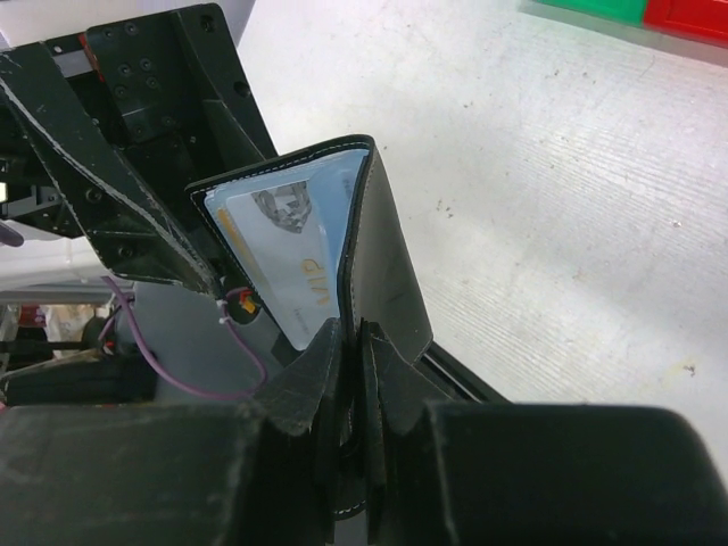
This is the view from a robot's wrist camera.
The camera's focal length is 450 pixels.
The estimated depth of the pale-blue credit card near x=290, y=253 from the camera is 176 mm.
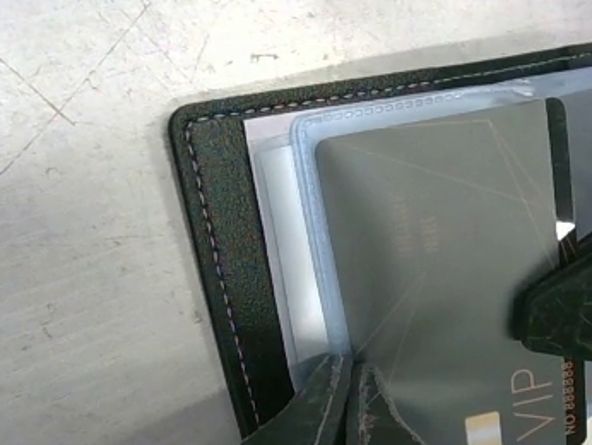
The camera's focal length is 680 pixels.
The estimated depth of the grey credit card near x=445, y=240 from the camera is 145 mm.
